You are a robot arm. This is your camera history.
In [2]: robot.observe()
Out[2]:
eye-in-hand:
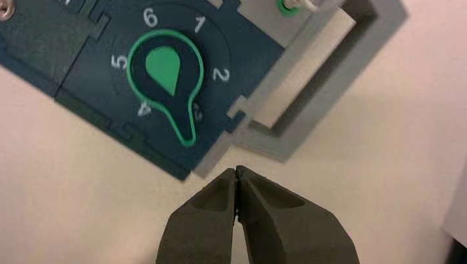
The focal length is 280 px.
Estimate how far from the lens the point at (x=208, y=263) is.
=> around 7.0 centimeters
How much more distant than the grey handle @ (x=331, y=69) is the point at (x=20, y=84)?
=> around 6.9 centimeters
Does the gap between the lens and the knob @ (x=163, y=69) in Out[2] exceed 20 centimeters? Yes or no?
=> no
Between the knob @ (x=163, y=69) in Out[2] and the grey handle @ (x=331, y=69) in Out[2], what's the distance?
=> around 10.3 centimeters
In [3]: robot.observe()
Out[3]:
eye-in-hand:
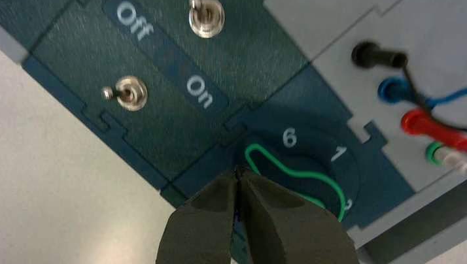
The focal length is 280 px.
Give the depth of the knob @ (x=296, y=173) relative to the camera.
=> around 15.0 centimeters
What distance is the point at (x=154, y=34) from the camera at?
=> around 13.0 centimeters
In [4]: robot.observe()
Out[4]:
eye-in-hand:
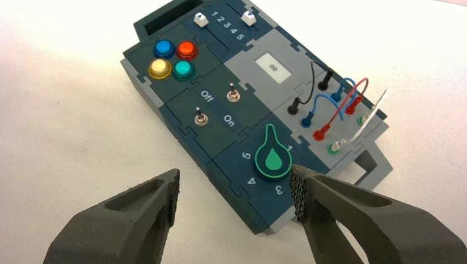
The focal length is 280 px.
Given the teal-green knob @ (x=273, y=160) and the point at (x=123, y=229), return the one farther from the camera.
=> the teal-green knob @ (x=273, y=160)
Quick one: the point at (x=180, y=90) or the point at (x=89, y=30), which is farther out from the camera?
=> the point at (x=89, y=30)
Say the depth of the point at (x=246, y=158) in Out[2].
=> around 27.9 centimeters
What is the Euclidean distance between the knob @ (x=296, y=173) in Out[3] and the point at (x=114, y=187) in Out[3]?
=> around 18.1 centimeters
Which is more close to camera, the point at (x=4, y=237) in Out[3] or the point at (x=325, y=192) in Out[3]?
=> the point at (x=325, y=192) in Out[3]
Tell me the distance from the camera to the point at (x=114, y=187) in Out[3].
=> around 25.5 centimeters
